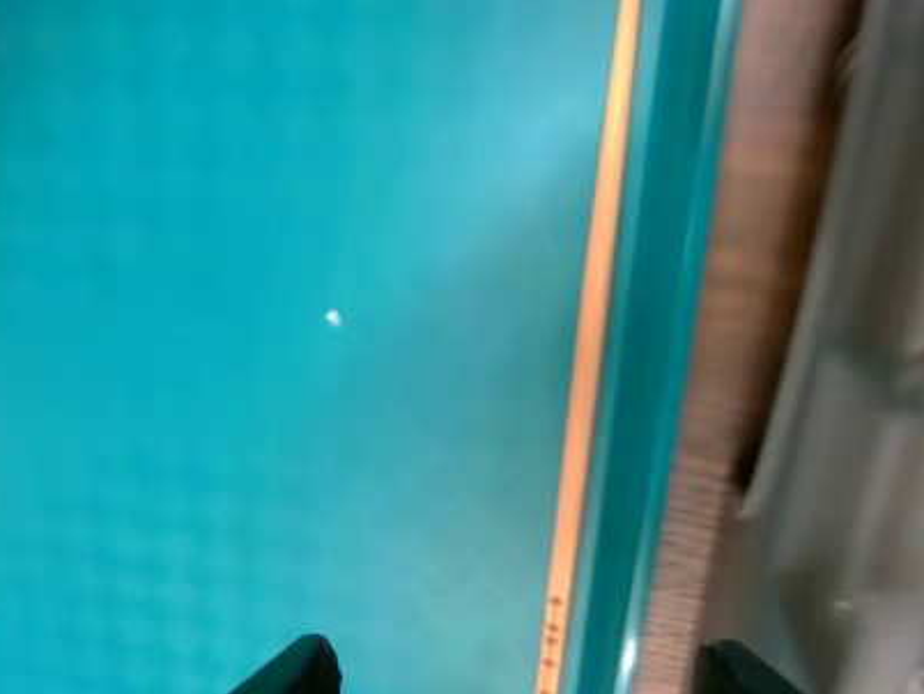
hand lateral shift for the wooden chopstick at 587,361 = right 1.9 centimetres
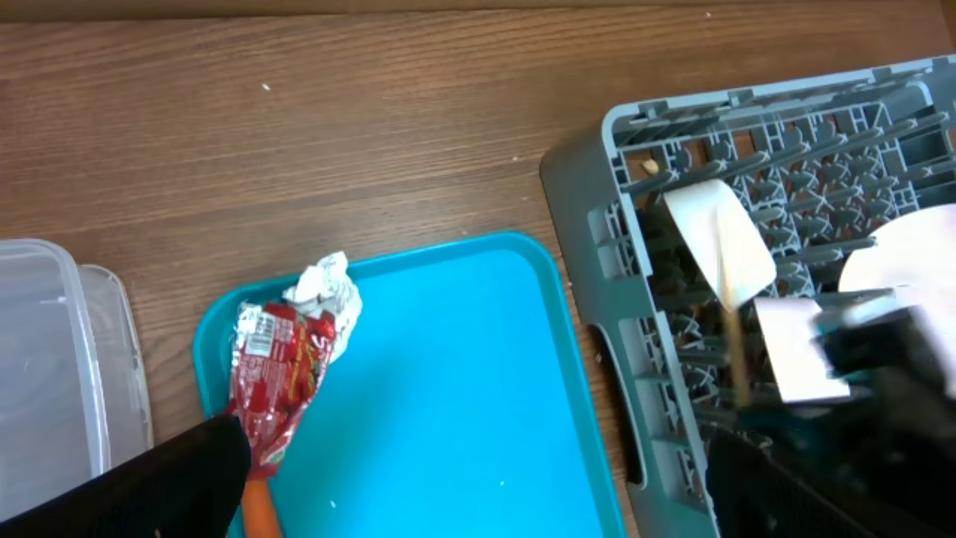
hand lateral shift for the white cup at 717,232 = right 19.3 centimetres
